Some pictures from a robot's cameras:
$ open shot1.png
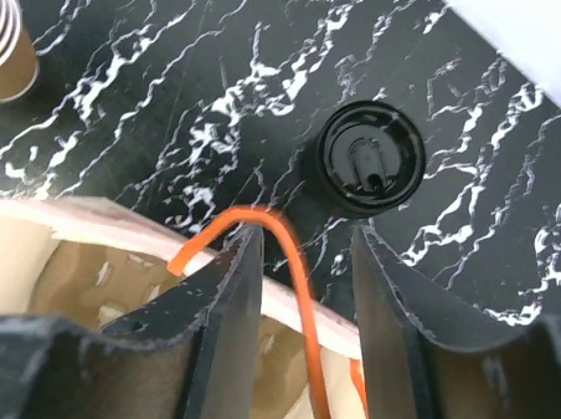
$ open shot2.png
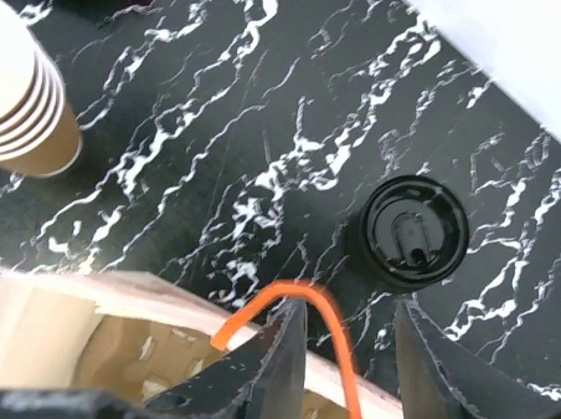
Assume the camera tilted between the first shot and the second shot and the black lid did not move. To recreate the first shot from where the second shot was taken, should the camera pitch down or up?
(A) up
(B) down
(B) down
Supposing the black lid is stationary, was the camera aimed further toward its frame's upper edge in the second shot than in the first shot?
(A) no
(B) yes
(B) yes
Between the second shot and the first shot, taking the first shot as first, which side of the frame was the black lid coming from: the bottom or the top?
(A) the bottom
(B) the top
(B) the top
